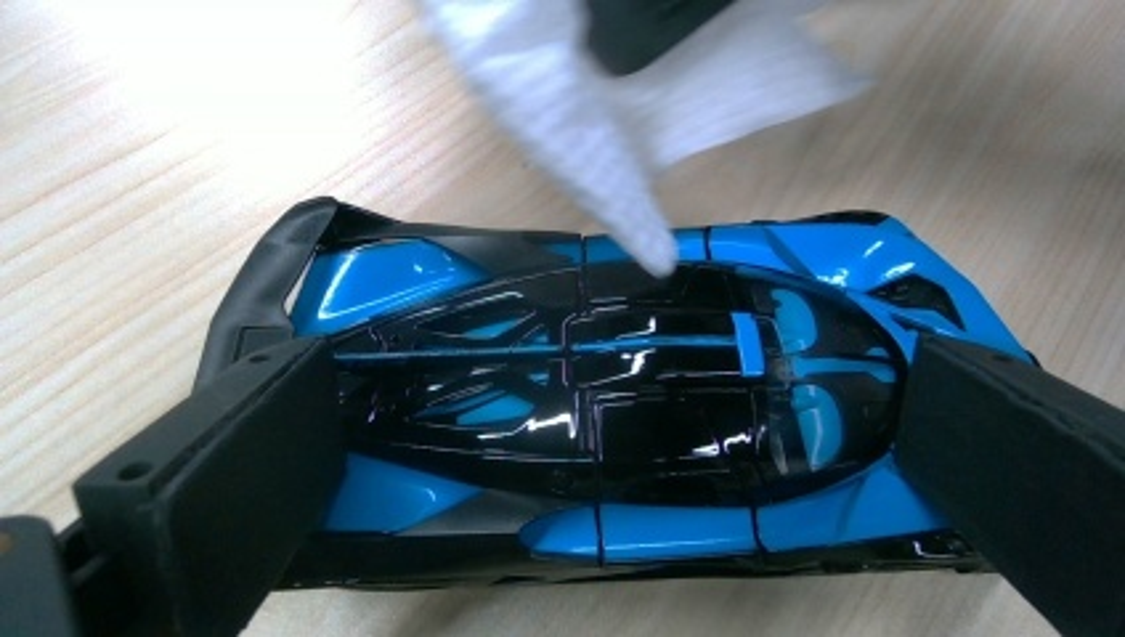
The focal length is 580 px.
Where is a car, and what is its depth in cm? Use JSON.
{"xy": [619, 425], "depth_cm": 8.3}
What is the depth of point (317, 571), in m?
0.081
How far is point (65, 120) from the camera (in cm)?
17.1
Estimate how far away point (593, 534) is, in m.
0.090
